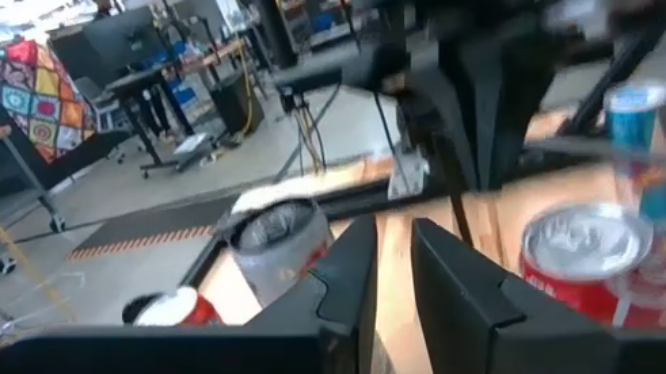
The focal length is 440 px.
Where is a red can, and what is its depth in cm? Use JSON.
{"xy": [596, 262], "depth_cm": 18.6}
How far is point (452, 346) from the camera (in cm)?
7.6
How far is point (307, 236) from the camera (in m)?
0.236
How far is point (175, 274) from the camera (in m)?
2.465
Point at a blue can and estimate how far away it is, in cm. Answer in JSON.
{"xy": [640, 114], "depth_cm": 35.9}
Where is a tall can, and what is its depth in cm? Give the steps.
Location: (282, 240)
Edge pixels: (242, 273), (323, 213)
Span in the image = √((323 - 242)² + (273 - 213)²) = 101 px
Physical span ≈ 5.4 cm
Depth = focal length · physical span / span in the image = 440 · 5.4 / 101 = 23.5 cm
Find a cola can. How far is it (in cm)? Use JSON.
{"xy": [179, 308], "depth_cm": 35.3}
